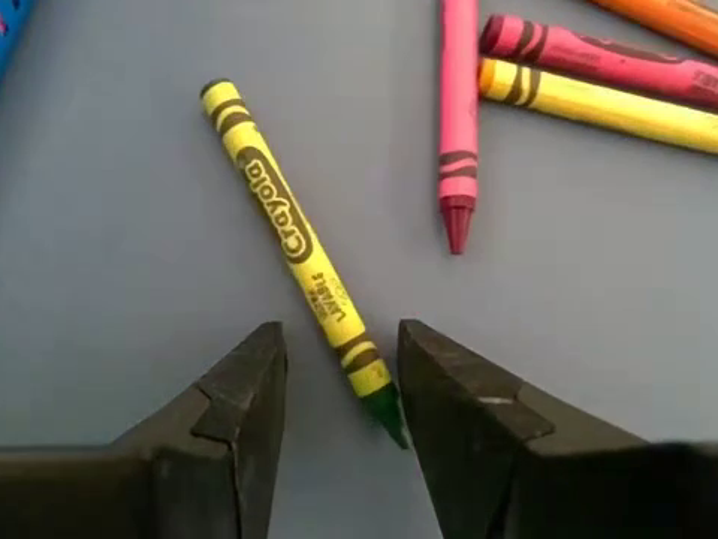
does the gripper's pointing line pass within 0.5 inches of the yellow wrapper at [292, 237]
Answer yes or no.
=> no
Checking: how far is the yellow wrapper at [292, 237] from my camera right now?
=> The depth is 4.2 inches.
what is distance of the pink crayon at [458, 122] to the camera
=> About 4.4 inches from the camera.
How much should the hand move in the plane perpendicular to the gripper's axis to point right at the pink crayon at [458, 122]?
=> 1.1 inches right and 1.9 inches up in the tool frame.
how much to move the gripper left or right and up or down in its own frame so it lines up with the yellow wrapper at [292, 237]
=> In the end effector's frame, pointing the fingers straight at the yellow wrapper at [292, 237] calls for a shift of 0.4 inches left and 1.0 inches up.
